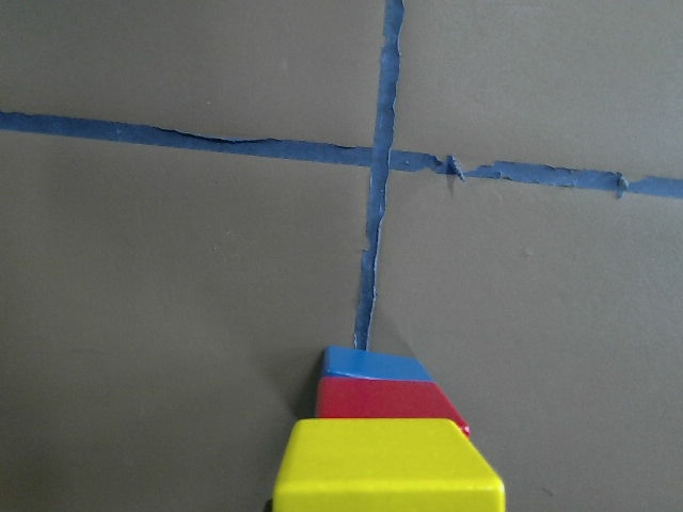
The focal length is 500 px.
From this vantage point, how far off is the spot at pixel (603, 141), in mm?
257mm
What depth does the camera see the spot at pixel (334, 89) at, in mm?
255mm
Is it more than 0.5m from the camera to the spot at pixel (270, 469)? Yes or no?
no
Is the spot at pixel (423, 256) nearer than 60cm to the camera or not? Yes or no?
yes
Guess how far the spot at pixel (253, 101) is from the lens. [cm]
25.4cm
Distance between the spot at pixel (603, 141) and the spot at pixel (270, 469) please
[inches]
9.6in
